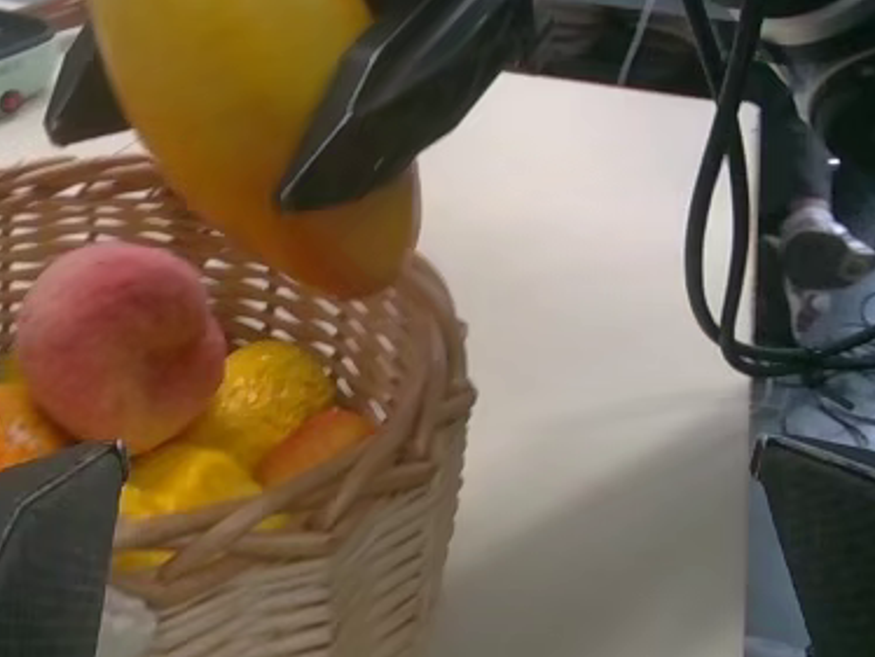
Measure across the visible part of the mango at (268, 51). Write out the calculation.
Physical span ≈ 4.8 cm
Endpoints: (117, 98), (370, 21)
Span in pixels = sqrt((370 - 117)^2 + (98 - 21)^2) = 264 px
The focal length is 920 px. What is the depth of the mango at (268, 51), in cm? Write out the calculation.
Depth = focal length * physical span / span in pixels = 920 * 4.8 / 264 = 16.7 cm
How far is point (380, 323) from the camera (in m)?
0.312
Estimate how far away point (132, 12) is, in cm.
15.8
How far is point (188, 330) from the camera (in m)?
0.266
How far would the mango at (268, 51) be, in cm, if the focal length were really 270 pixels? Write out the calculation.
Depth = focal length * physical span / span in pixels = 270 * 4.8 / 264 = 4.9 cm
